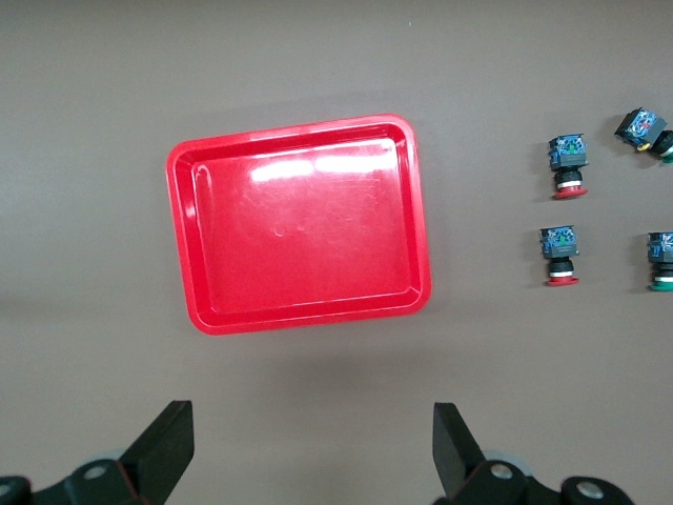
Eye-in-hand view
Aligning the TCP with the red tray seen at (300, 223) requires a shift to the left.
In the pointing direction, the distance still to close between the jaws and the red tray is 0.411 m.
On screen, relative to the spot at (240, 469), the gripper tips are higher.
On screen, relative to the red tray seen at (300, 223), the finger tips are lower.
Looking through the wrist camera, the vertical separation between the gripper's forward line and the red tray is 0.073 m up.
